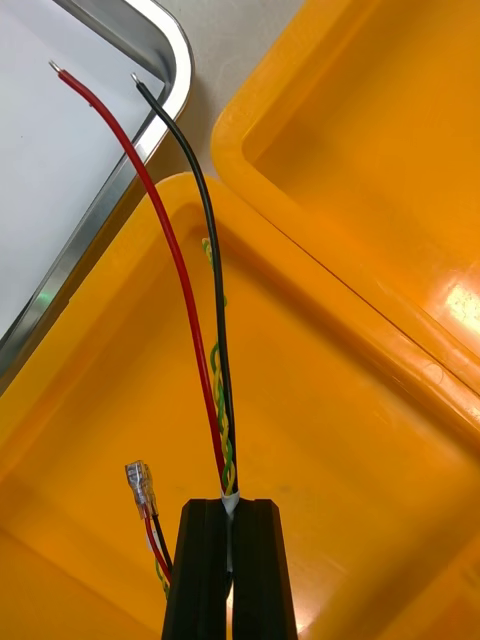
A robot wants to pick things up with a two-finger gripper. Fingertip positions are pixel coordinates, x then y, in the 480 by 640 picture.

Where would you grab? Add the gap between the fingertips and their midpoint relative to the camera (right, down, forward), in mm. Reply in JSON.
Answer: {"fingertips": [[79, 120], [110, 85]], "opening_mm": 29, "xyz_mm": [-84, -133, 241]}

